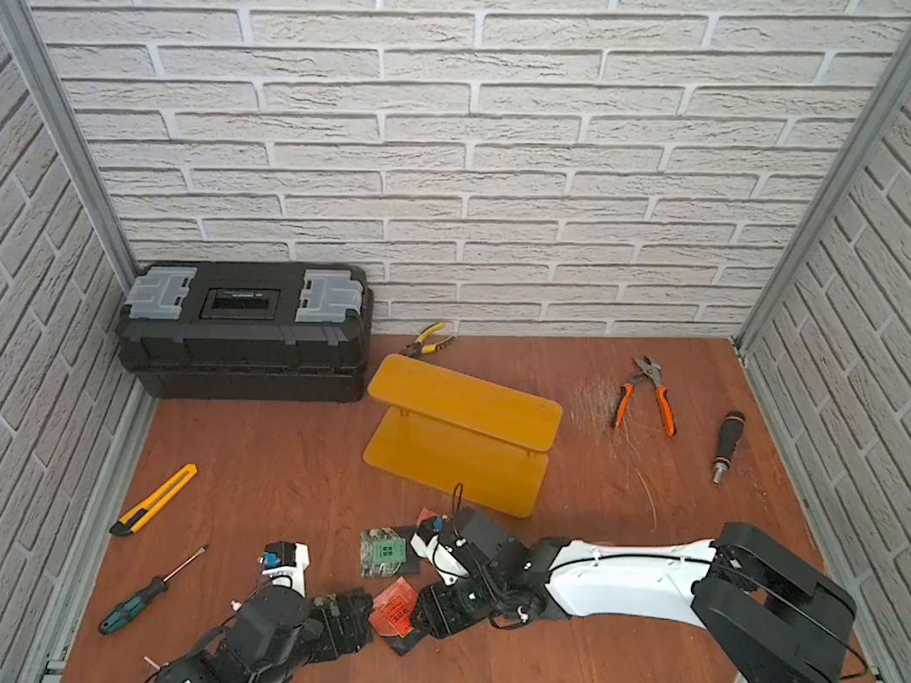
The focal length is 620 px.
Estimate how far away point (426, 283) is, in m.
1.175
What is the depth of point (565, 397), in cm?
113.7
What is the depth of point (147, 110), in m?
0.919
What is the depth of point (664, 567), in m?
0.541
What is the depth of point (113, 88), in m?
0.896
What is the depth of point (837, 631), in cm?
48.4
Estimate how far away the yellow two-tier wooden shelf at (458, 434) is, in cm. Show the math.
Opposite edges: (441, 489), (474, 378)
True size ≈ 19.3 cm
Apparent size = √((474 - 441)² + (489 - 378)²) = 116 px
Distance from the camera = focal length · true size / apparent size = 620 · 19.3 / 116 = 103.2 cm
